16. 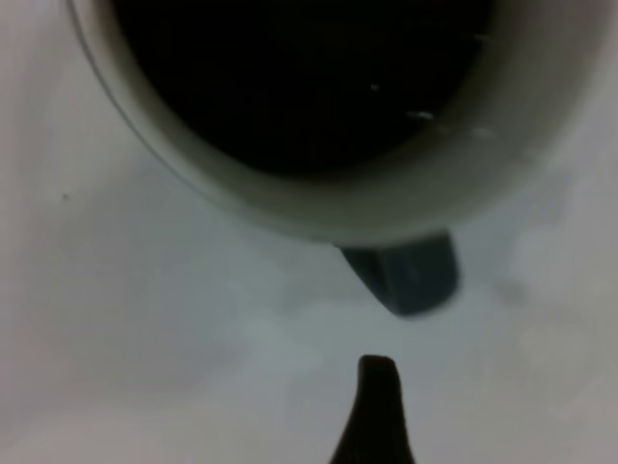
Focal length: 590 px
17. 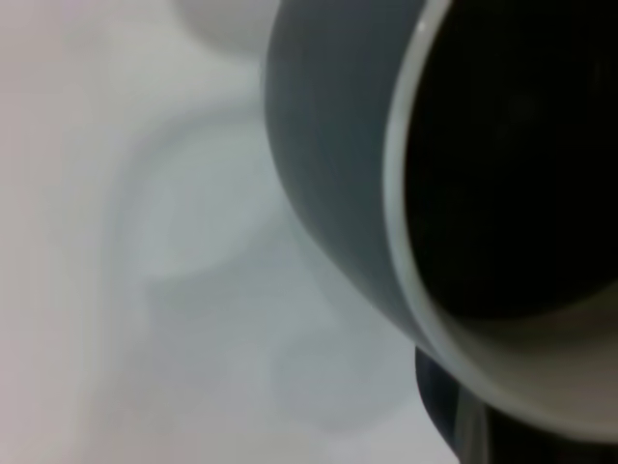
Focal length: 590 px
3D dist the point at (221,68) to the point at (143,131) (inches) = 1
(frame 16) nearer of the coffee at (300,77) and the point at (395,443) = point at (395,443)
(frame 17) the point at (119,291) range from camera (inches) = 7
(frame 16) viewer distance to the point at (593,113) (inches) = 9
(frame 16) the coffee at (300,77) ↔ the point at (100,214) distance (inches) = 3
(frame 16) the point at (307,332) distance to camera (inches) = 9
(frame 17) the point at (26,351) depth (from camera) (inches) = 7
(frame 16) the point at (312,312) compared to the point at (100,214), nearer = point at (100,214)
